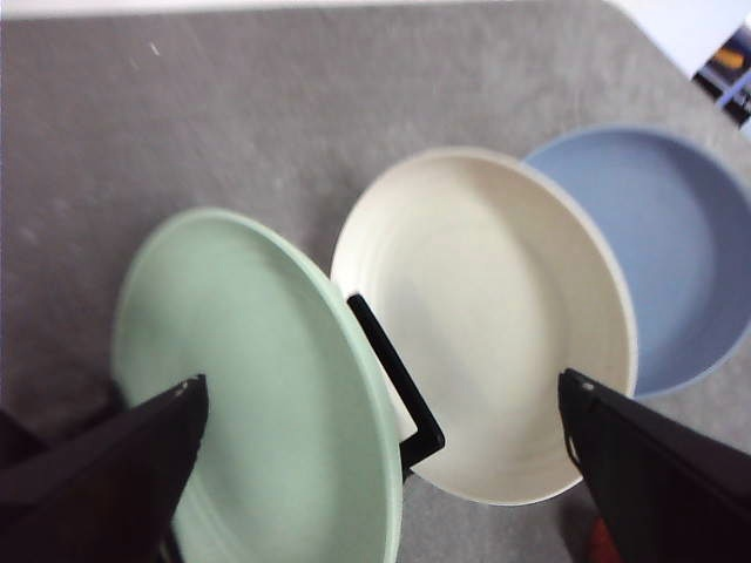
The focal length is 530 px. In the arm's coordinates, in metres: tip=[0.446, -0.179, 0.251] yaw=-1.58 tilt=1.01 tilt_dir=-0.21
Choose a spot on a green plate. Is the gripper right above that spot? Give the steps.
Green plate: at (296, 481)
Where the gripper would land: (294, 511)
Error right in the image: about -0.001 m
Error up in the image: about 0.011 m
Image right, in the arm's axes = (cos(yaw), sin(yaw)) = (cos(-1.58), sin(-1.58)) = (-0.009, -1.000)
Image up, in the arm's axes = (-sin(yaw), cos(yaw)) = (1.000, -0.009)
Move = error right * image right + error up * image up = -0.001 * (-0.009, -1.000) + 0.011 * (1.000, -0.009) = (0.011, 0.001) m
Target = tip + move = (0.446, -0.179) + (0.011, 0.001) = (0.457, -0.178) m
Length of the move = sqrt(0.011^2 + 0.001^2) = 0.011 m
Lined up (within 0.02 m)? 0.011 < 0.02, so yes
